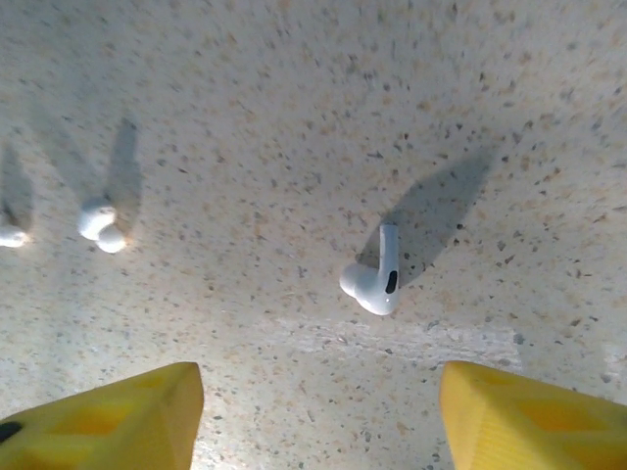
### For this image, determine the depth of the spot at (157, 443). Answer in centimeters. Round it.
7

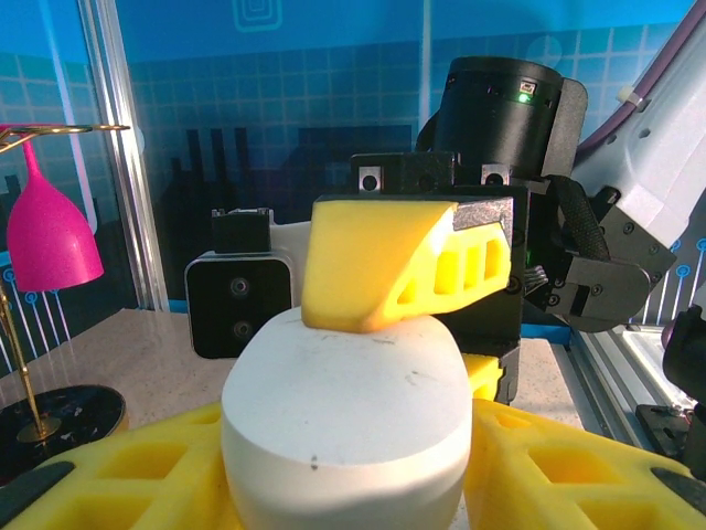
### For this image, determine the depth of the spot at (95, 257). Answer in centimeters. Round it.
48

